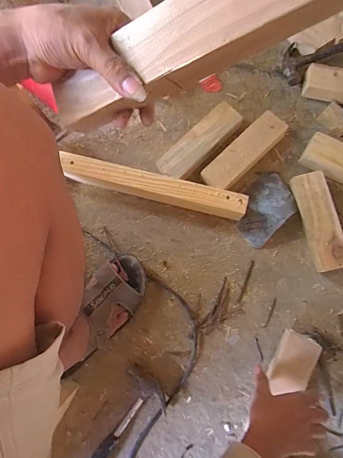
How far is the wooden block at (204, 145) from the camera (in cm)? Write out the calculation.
Edge pixels: (166, 175), (235, 110)
Physical span ≈ 19.6 cm
Apparent span = √((235 − 166)² + (175 − 110)²) = 95 px
Focal length ≈ 320 px
Depth = focal length × physical span ÷ apparent span = 320 × 19.6 ÷ 95 = 66.0 cm
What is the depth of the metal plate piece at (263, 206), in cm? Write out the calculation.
Edge pixels: (286, 184), (239, 232)
Physical span ≈ 13.4 cm
Apparent span = √((286 − 239)² + (232 − 184)²) = 67 px
Depth = focal length × physical span ÷ apparent span = 320 × 13.4 ÷ 67 = 64.0 cm
